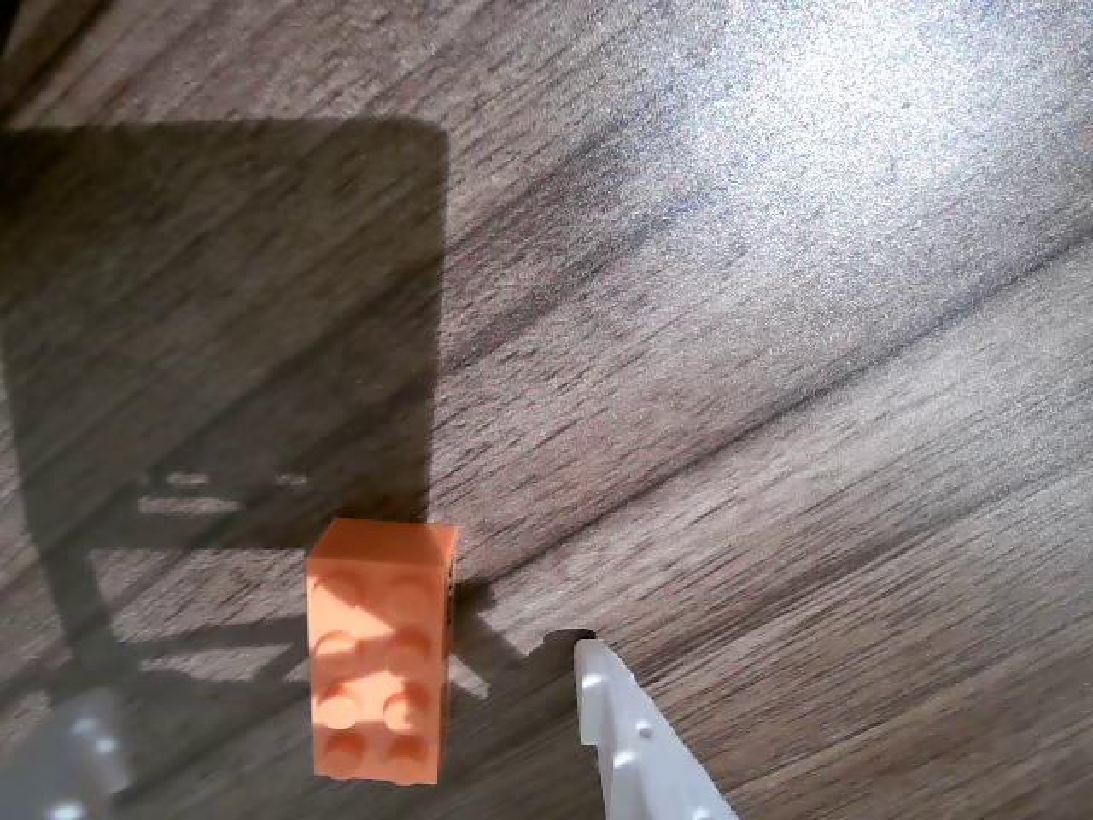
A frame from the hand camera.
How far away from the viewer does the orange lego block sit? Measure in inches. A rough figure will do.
3 in
